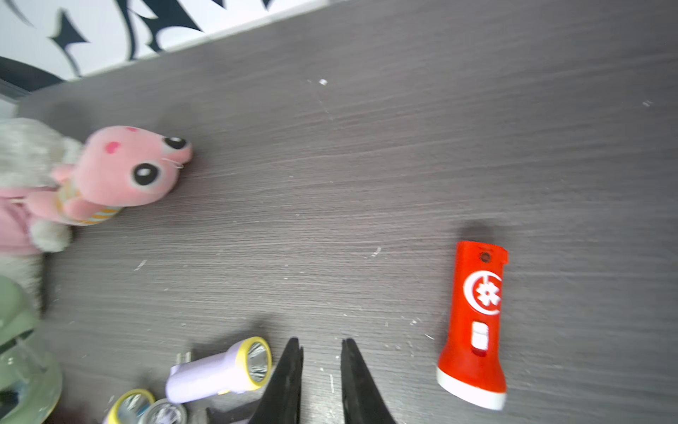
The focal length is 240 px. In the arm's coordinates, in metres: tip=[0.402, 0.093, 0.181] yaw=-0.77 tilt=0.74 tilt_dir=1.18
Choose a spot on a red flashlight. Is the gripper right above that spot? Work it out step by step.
Red flashlight: pixel (469, 373)
Going straight down, the gripper lands at: (378, 300)
Error right in the image ≈ 0.071 m
Error up in the image ≈ -0.041 m
Image right, in the arm's axes = (cos(yaw), sin(yaw)) = (cos(-0.77), sin(-0.77)) = (0.718, -0.696)
Image up, in the arm's axes = (-sin(yaw), cos(yaw)) = (0.696, 0.718)
Move = error right × image right + error up × image up = 0.071 × (0.718, -0.696) + (-0.041) × (0.696, 0.718) = (0.022, -0.079) m
Target = tip + move = (0.402, 0.093) + (0.022, -0.079) = (0.424, 0.014) m
Distance to move = √(0.022² + (-0.079)²) = 0.082 m
Lined up (within 0.02 m)? 0.082 ≥ 0.02, so no
